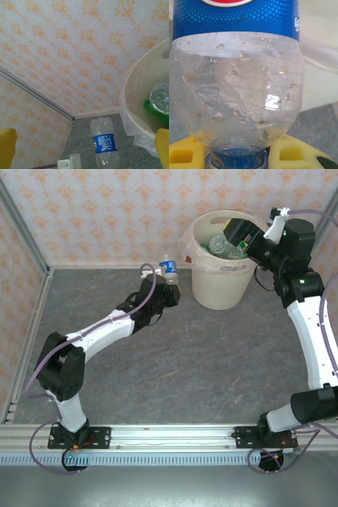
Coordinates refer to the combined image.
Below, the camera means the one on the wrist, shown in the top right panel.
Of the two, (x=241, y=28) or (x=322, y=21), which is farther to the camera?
(x=322, y=21)

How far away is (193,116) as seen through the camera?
2.41 inches

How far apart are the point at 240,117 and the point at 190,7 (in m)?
0.050

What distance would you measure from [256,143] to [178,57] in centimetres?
5.0

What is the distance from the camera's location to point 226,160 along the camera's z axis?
61 mm

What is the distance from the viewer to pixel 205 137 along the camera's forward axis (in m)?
0.061

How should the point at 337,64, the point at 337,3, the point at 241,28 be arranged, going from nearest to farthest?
the point at 241,28, the point at 337,3, the point at 337,64

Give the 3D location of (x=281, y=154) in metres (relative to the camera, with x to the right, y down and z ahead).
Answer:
(0.012, 0.031, 0.072)

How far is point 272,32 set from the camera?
6.5cm

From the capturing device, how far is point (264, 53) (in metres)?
0.064

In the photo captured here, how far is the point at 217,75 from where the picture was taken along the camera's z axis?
0.061 meters

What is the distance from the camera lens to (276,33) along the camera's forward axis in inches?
2.59

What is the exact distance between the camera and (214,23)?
61 millimetres

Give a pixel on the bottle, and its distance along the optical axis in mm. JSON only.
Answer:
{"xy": [235, 97], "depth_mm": 59}

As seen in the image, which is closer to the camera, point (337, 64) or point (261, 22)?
point (261, 22)

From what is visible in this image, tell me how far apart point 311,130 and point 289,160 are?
435 millimetres

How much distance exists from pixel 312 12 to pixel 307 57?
0.148 feet

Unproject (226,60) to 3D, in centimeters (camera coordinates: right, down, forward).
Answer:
(-1.1, -0.9, 6.1)
